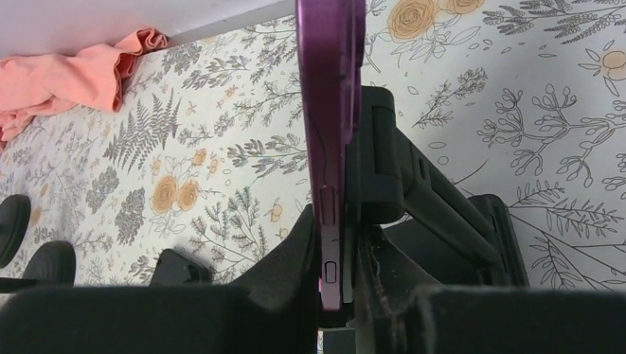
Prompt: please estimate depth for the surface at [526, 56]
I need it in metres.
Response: Roughly 0.228 m from the viewpoint.

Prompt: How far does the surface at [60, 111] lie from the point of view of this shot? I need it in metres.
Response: Approximately 0.680 m.

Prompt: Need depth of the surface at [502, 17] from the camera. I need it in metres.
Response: About 0.243 m.

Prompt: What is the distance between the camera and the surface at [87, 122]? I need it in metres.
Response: 0.604 m.

